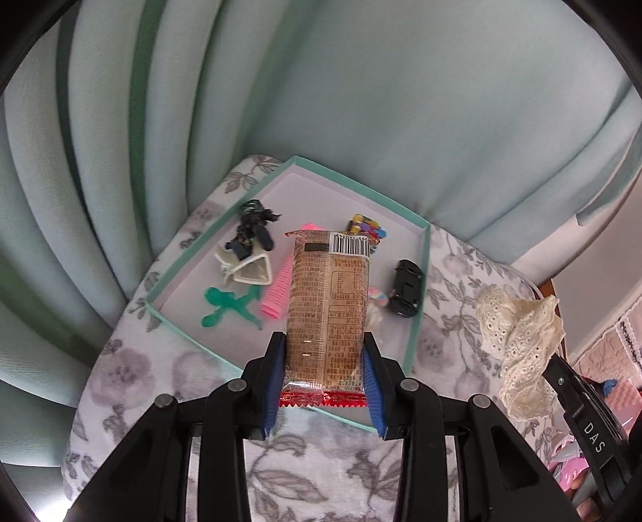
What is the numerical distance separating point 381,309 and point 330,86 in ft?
0.920

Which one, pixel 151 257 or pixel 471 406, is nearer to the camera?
pixel 471 406

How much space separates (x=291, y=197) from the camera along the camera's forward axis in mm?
325

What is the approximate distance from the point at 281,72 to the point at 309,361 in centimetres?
33.3

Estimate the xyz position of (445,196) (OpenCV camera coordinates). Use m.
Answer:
(0.195, -0.122, 0.332)

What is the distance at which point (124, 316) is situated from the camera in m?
0.178

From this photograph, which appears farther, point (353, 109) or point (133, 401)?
point (353, 109)

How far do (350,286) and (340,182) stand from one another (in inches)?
10.69

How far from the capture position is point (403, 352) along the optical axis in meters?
0.238

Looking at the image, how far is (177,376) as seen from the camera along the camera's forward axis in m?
0.167

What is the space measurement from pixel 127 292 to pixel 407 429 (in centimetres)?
26.0

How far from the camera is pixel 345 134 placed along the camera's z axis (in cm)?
29.8

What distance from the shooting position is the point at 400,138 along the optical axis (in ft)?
0.928

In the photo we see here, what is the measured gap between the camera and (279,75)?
0.791ft

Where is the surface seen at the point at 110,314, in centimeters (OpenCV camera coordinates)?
(-20.9, 3.9, 17.8)

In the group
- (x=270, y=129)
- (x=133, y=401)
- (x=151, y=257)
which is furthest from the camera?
(x=270, y=129)

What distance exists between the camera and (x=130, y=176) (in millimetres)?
155

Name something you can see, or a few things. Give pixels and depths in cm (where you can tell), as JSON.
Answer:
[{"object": "small black toy car", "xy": [407, 287], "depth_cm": 25.3}, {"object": "cream triangular hair clip", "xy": [249, 271], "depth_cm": 21.1}, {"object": "pink ridged hair clip", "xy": [278, 289], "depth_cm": 21.5}, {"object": "pastel twisted hair tie", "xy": [377, 297]}, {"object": "grey-and-white floral cloth", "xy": [321, 473], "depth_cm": 15.4}]
